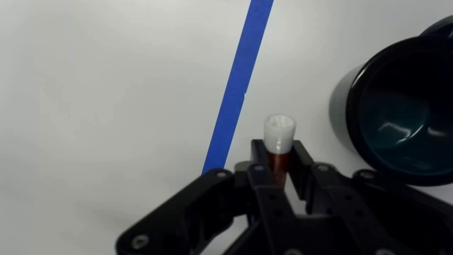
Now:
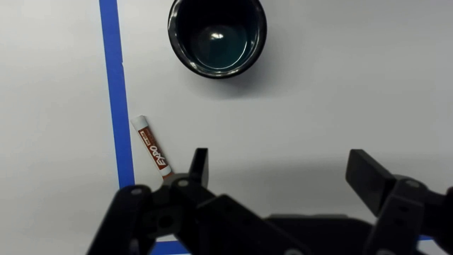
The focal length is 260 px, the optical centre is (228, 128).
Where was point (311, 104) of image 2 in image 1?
out of view
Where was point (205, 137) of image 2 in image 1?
hidden
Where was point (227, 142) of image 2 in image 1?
hidden
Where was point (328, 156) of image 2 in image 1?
out of view
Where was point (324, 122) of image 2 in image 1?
out of view
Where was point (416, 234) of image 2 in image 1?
on the gripper
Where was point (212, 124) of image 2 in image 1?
hidden
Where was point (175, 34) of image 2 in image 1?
[356, 98]
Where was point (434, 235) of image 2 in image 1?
on the gripper
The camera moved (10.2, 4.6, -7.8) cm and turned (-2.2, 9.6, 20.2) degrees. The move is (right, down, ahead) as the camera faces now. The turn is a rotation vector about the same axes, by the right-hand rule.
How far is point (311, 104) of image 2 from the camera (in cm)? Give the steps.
In image 1: out of view, so can't triangulate
Estimated depth ~ 37.9 cm
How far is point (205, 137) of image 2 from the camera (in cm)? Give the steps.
In image 1: hidden, so can't triangulate
Estimated depth ~ 38.3 cm
